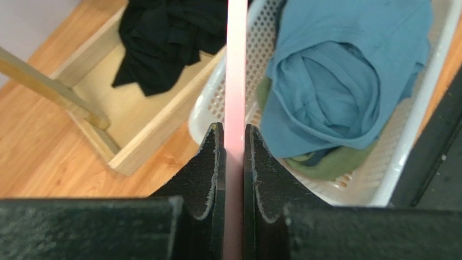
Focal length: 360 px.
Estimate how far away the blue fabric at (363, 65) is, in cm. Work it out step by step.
True span ≈ 18.5 cm
Opposite edges: (273, 56), (419, 72)
Span in the image = sqrt((419 - 273)^2 + (72 - 56)^2) = 147 px
Distance from the camera = focal length * true span / span in the image = 360 * 18.5 / 147 = 45.3 cm
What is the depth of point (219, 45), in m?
0.609
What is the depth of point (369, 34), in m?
0.428
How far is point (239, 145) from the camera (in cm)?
11.6
